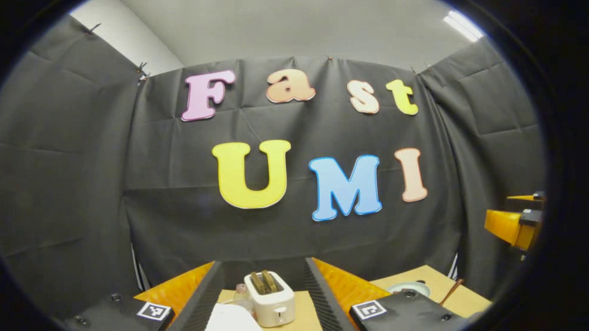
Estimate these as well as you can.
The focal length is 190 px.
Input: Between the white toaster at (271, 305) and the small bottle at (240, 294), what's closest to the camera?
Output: Looks like the white toaster.
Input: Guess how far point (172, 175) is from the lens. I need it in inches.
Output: Roughly 29.9 in from the viewpoint.
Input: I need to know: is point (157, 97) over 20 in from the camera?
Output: yes
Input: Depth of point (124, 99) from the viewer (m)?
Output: That's 0.679 m.
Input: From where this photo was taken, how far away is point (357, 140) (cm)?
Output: The depth is 92.3 cm.
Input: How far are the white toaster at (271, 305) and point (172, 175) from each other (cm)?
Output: About 75.5 cm apart.
